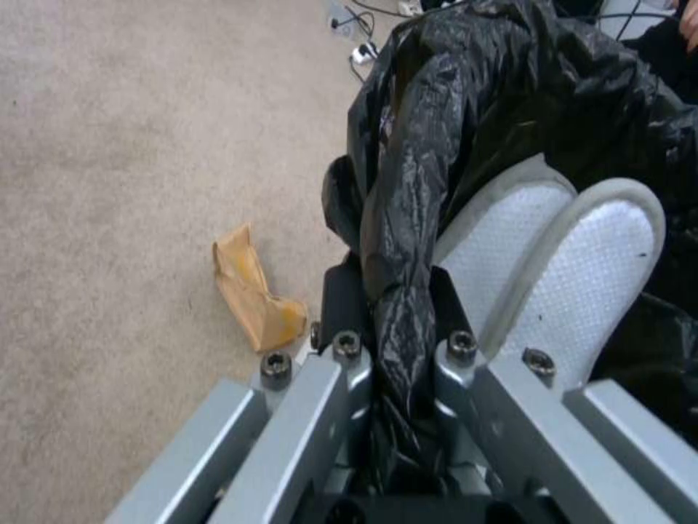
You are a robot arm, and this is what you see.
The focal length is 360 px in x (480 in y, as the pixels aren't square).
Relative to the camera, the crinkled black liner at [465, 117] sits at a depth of 13 cm.
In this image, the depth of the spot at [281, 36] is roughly 145 cm.
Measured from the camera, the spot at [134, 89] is 86 cm away.
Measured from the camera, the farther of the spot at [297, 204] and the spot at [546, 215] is the spot at [297, 204].
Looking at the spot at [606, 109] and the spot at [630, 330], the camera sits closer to the spot at [606, 109].
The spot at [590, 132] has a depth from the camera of 18 cm.
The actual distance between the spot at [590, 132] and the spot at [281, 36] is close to 147 cm.
